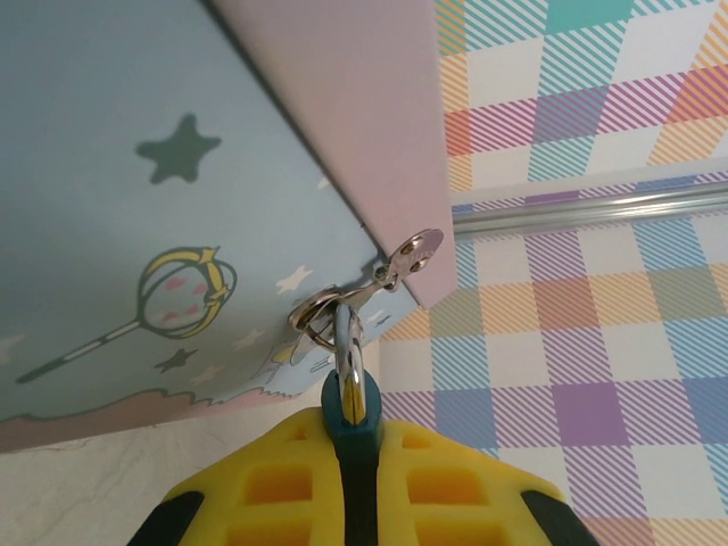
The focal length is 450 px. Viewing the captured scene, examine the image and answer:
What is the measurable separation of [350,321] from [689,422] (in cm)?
71.5

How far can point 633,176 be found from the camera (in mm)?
710

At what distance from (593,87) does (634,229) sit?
298mm

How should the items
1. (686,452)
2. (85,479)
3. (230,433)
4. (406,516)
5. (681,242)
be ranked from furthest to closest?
(681,242) → (686,452) → (230,433) → (85,479) → (406,516)

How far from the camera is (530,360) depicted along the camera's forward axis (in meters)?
0.694

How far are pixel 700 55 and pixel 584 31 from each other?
15.2cm

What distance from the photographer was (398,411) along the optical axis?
2.324ft

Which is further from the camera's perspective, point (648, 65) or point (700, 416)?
point (700, 416)

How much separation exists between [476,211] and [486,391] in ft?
1.032

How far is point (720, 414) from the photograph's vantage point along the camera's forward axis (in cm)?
59.8

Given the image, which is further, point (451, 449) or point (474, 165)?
point (474, 165)

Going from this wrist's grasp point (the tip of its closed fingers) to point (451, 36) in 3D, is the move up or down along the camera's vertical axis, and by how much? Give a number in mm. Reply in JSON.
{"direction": "up", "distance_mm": 305}

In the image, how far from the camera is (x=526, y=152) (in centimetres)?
66.9

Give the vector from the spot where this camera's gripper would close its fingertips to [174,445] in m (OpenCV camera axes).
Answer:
(-0.083, 0.041, 0.105)

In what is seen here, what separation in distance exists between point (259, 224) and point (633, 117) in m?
0.697

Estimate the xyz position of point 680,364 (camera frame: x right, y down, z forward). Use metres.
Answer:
(0.466, 0.130, 0.637)

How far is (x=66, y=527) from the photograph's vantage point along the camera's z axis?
0.142 meters

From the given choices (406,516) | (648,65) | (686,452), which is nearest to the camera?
(406,516)

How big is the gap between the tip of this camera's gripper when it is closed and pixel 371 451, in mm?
18

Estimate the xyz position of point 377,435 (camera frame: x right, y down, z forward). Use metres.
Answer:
(0.003, 0.028, 0.077)

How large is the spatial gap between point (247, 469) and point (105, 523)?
12.7cm

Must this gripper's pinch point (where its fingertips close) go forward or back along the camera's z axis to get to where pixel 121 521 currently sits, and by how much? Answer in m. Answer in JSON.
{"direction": "forward", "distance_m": 0.071}

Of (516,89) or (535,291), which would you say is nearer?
(516,89)

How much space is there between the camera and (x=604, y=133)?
2.071 ft

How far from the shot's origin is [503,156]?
677mm

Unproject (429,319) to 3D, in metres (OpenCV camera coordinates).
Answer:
(0.123, 0.077, 0.769)

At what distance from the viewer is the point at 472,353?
723 mm
